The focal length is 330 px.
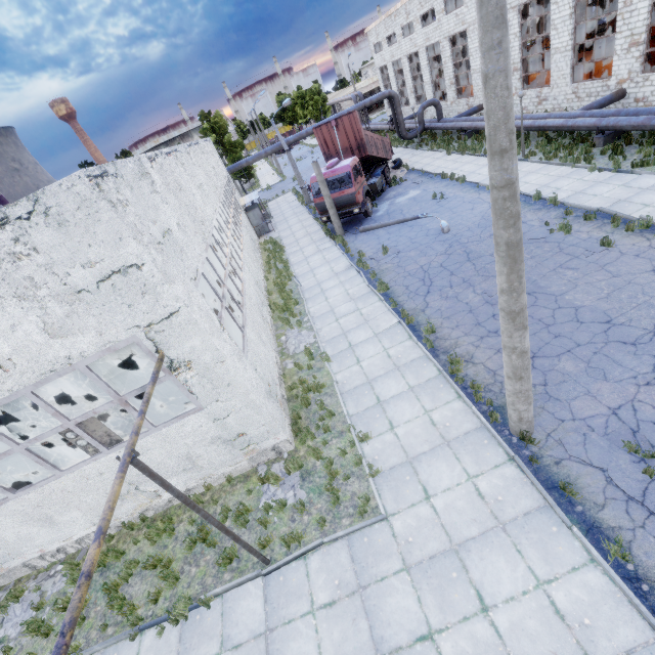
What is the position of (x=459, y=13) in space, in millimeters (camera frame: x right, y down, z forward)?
(11099, -26475, 27641)

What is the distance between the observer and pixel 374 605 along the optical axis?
6.10 metres

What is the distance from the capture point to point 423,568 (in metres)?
6.25

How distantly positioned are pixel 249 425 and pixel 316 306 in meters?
7.76

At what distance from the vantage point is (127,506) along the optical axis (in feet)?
30.2

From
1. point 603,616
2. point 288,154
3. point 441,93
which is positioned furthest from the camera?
point 441,93

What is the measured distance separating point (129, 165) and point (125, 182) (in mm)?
969

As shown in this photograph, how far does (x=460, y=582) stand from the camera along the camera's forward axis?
19.3 feet

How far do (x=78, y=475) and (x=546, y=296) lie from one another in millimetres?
14215

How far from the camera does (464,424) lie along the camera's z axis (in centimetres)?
816

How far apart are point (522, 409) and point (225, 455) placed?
7466 millimetres

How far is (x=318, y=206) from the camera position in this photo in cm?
2075

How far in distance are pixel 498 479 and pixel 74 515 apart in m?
10.9

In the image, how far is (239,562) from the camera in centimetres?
763

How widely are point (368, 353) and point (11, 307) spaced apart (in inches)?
361

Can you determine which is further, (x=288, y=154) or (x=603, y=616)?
(x=288, y=154)

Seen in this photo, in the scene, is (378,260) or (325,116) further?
(325,116)

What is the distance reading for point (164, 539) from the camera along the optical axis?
29.0 feet

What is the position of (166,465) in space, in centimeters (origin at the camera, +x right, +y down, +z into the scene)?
(-430, 367, 874)

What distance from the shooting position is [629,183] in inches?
528

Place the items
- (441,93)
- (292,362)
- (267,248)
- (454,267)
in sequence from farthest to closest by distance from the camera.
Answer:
(441,93)
(267,248)
(454,267)
(292,362)

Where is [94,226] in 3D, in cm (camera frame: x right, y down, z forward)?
(-397, -172, 558)

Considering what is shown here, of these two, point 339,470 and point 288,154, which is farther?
point 288,154
